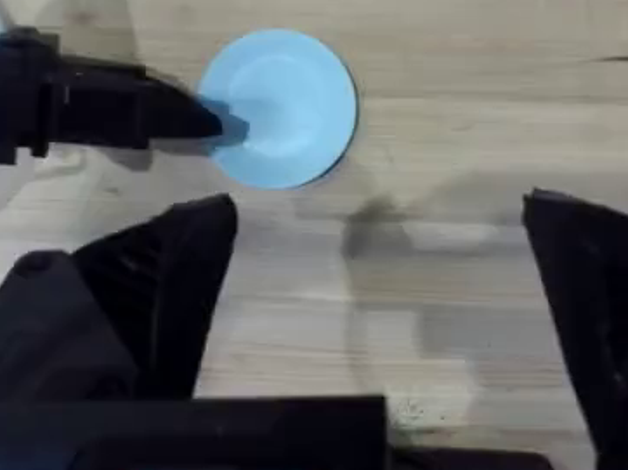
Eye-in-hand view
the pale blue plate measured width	4.6 inches.
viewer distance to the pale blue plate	17.8 inches.
